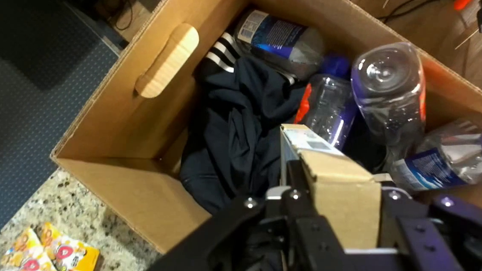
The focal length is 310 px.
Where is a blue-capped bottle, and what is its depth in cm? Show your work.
Position in the image: (463, 148)
Endpoints: (448, 124), (475, 183)
Span in pixels = sqrt((475 - 448)**2 + (183 - 124)**2) = 65 px
Real span ~ 6.7 cm
Depth = focal length * real span / span in pixels = 310 * 6.7 / 65 = 32.0 cm
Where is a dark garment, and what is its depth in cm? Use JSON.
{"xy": [249, 101], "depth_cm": 45.1}
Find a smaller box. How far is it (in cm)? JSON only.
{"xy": [344, 186], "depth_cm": 12.6}
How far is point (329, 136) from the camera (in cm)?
38.1
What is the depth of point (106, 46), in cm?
150.7
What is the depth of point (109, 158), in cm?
42.5
